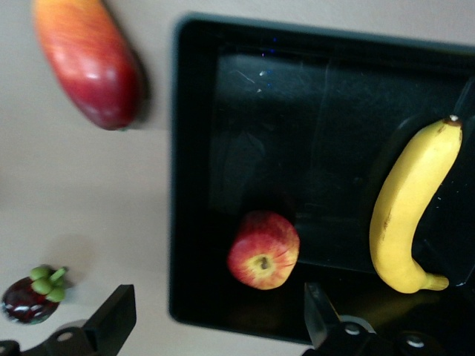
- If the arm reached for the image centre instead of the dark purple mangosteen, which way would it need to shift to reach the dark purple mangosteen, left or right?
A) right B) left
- B
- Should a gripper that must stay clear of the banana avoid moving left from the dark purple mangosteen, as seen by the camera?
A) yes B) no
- B
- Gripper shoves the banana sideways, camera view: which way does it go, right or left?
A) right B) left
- A
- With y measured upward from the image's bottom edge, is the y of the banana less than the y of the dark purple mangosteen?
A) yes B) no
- B
